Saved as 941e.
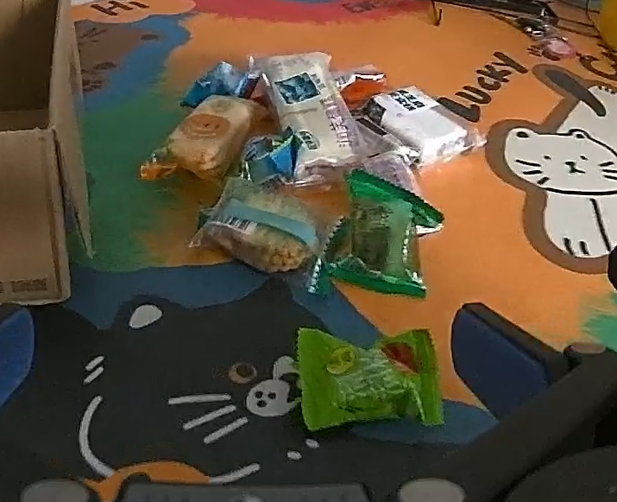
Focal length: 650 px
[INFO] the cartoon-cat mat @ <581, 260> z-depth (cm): 38.5
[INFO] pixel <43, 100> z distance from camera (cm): 41.9
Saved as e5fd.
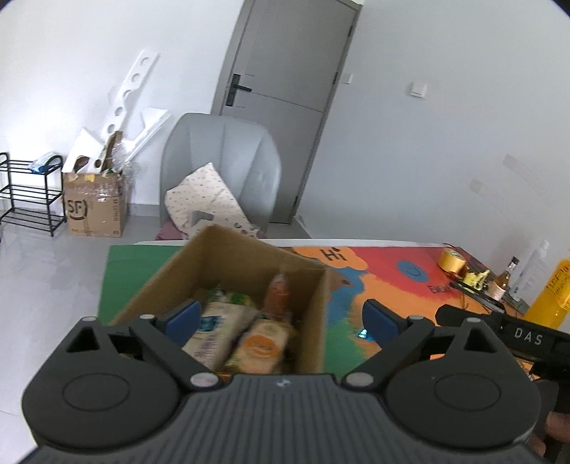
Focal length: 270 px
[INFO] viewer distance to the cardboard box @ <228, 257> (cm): 32.5
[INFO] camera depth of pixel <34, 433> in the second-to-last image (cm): 24.3
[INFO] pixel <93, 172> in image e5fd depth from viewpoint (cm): 125.6
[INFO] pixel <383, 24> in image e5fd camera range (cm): 130.5
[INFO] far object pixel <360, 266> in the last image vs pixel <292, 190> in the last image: pixel <292, 190> in the last image
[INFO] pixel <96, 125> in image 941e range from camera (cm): 43.0
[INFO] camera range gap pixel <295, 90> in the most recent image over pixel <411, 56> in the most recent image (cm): 59.2
